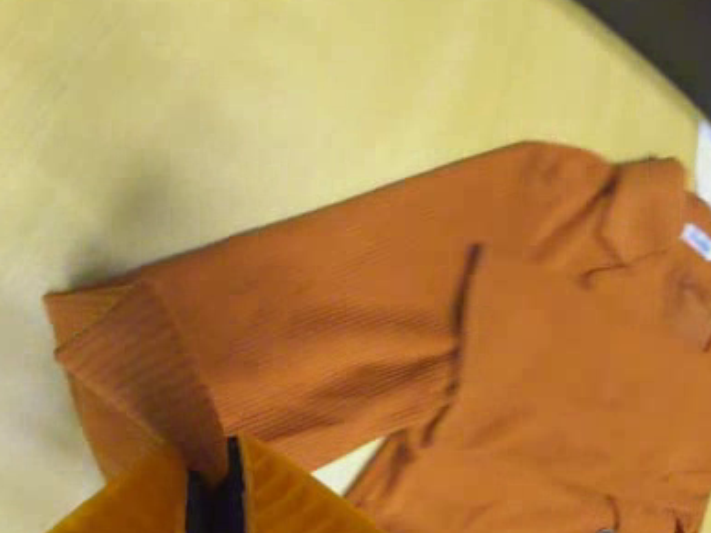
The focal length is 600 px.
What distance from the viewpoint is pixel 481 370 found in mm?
341

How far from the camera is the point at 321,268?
0.996ft

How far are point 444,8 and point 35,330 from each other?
0.332 metres

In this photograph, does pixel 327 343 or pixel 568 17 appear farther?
pixel 568 17

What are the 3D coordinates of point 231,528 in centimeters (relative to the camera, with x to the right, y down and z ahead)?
(-2.1, 5.8, 10.1)

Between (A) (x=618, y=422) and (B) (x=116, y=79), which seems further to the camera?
(A) (x=618, y=422)

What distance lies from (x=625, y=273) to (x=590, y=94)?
0.148m

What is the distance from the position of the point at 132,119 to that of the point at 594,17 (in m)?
0.370

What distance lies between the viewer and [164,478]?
0.383 ft

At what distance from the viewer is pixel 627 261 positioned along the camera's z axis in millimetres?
387

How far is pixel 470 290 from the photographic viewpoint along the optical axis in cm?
33.7

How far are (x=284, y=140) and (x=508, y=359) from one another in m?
0.199

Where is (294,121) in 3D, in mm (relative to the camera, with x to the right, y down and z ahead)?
(-32, -89, 309)

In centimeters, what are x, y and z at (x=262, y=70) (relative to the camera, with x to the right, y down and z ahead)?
(-4.8, -12.3, 30.4)

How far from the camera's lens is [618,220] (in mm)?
380

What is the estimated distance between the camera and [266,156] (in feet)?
0.989

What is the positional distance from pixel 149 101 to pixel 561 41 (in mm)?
304

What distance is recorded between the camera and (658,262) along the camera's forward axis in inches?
15.96

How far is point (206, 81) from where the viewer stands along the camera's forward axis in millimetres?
292

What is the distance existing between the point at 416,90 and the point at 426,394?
201 millimetres

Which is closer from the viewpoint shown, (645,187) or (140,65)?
(140,65)
